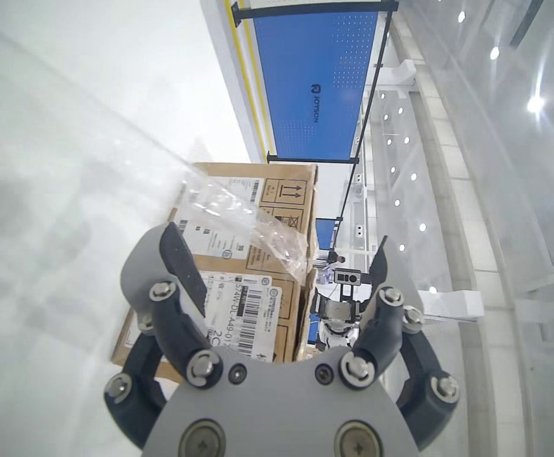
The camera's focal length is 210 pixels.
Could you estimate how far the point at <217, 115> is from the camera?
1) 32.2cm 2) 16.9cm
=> 1
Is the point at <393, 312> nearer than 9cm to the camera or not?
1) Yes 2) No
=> 1
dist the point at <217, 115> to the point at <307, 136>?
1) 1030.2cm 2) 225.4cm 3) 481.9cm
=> 2
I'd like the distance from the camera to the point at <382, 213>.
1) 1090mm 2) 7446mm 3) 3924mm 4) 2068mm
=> 2
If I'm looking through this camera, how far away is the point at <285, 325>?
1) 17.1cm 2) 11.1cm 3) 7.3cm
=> 1
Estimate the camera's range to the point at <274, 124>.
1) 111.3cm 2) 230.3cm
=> 2
